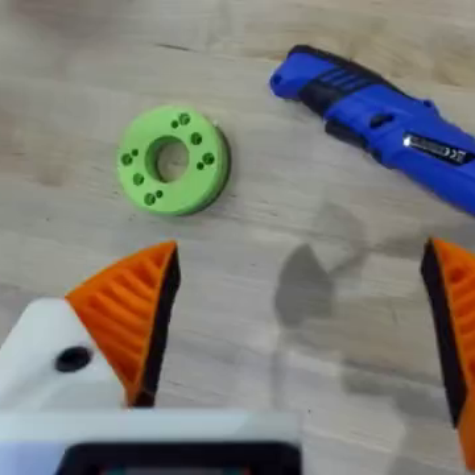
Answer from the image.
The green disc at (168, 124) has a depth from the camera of 38.5 cm.
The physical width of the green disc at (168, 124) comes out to 9.2 cm.
